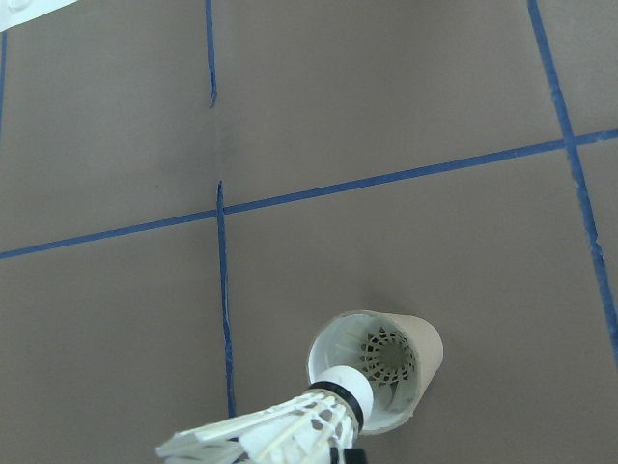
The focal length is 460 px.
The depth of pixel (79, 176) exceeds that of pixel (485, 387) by 219 millimetres.
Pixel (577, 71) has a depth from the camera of 468 millimetres.
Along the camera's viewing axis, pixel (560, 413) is 419 millimetres out.
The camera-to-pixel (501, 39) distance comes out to 499 millimetres.
